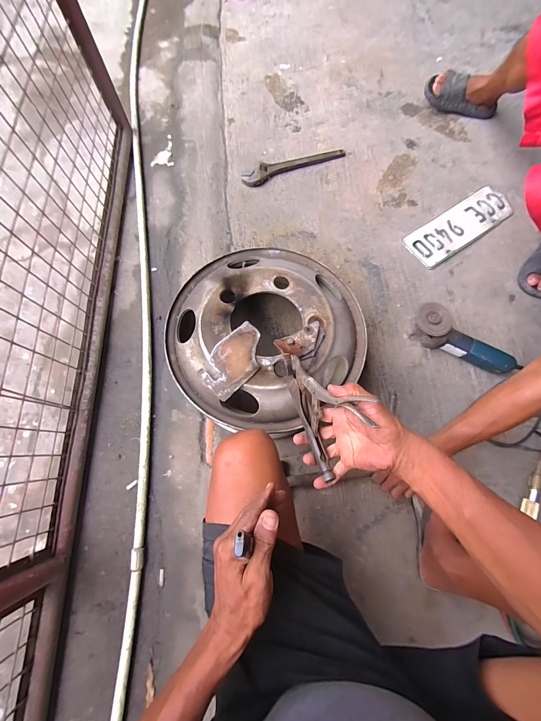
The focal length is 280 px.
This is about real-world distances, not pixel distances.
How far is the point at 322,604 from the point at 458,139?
59.45 inches

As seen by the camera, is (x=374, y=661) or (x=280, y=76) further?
(x=280, y=76)

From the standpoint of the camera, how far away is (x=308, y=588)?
0.39 metres

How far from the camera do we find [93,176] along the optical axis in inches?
32.72

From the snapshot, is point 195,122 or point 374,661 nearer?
point 374,661

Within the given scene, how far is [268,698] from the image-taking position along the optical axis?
343mm

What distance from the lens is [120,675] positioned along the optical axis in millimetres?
582

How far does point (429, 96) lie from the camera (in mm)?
1073

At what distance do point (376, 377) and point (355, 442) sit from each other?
0.41m

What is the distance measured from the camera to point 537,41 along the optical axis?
0.66m

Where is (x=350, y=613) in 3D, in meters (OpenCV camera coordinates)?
(0.111, 0.350, 0.392)

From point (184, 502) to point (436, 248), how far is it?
3.425 feet

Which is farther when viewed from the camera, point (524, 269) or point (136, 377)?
point (524, 269)

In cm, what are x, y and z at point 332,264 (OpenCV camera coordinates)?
(19.6, -30.5, 90.3)

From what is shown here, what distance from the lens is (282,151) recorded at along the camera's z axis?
104.5 cm

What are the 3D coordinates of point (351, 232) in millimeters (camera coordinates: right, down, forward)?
(268, -424, 941)

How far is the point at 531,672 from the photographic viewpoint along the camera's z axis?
1.115 feet

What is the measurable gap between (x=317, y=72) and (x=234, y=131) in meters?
0.49

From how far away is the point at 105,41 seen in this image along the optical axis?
4.773 feet

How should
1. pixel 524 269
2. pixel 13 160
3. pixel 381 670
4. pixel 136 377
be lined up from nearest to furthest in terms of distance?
pixel 381 670 < pixel 13 160 < pixel 136 377 < pixel 524 269

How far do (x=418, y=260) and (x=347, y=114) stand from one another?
0.71 meters

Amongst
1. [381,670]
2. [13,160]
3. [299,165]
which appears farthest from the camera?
[299,165]

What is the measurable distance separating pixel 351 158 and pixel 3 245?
1.08m
